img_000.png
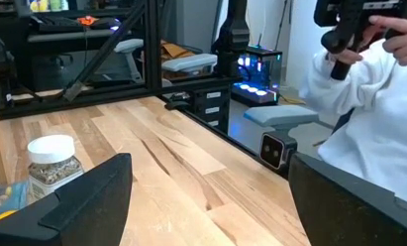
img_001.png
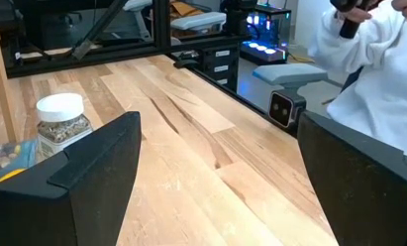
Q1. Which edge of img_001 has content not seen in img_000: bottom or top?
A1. bottom

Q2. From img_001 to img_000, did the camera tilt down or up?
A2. up

